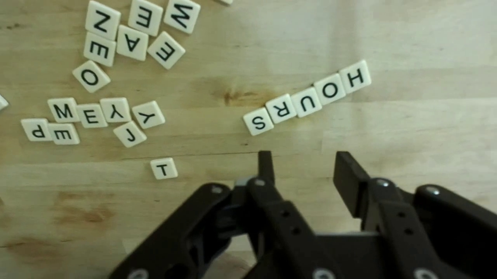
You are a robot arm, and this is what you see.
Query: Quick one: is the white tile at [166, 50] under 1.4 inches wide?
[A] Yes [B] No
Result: [A] Yes
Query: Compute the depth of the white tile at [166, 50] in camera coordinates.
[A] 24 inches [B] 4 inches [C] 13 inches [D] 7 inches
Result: [D] 7 inches
